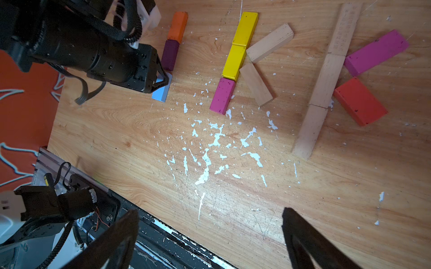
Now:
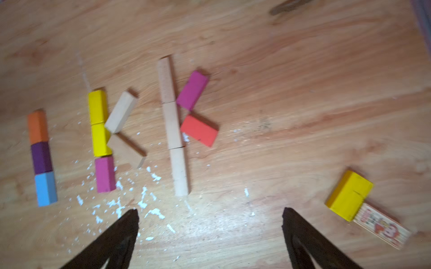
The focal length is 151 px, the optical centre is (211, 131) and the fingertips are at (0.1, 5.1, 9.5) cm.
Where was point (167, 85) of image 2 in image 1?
[345, 35]
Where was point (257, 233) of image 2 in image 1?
[370, 245]
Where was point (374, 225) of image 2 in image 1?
out of view
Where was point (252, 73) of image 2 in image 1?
out of view
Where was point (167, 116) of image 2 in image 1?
[326, 69]
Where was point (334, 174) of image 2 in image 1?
out of view
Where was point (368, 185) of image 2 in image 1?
out of view
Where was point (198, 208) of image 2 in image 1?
[305, 179]
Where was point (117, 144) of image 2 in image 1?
[250, 74]
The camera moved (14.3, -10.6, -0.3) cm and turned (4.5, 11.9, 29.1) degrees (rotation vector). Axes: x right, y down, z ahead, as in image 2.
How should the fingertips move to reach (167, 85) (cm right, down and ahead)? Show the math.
Same point in image 1: (345, 35)
Lens distortion: small
Corrected for the turn = (345, 35) rotated by (-4.5, -11.9, -29.1) degrees = (245, 23)
Disparity in x = 245 - 167 = 78 px
Pixels from centre = 245 - 211 = 34 px
Depth = (focal length × move right - pixels from centre × move ahead) / disparity = (151 × 14.3 - 34 × (-0.3)) / 78 = (2159.3 - (-10.2)) / 78 = 2169.5 / 78 = 27.8 cm
Right of the camera ≈ -8.0 cm
Down from the camera ≈ -7.9 cm
Offset = (right, down, depth) - fingertips = (-8.0, -7.9, 27.8) - (0.1, 5.1, 9.5) = (-8.1, -13.0, 18.3) cm
Would the fingertips close on that exact spot? no
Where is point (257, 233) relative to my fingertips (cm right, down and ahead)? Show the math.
Same point in image 1: (370, 245)
Lens distortion: small
Corrected for the turn = (370, 245) rotated by (-4.5, -11.9, -29.1) degrees = (350, 167)
Disparity in x = 350 - 257 = 93 px
Pixels from centre = 350 - 211 = 139 px
Depth = (focal length × move right - pixels from centre × move ahead) / disparity = (151 × 14.3 - 139 × (-0.3)) / 93 = (2159.3 - (-41.7)) / 93 = 2201 / 93 = 23.7 cm
Right of the camera ≈ 7.3 cm
Down from the camera ≈ 15.0 cm
Offset = (right, down, depth) - fingertips = (7.3, 15.0, 23.7) - (0.1, 5.1, 9.5) = (7.2, 9.9, 14.2) cm
Would the fingertips close on that exact spot? no
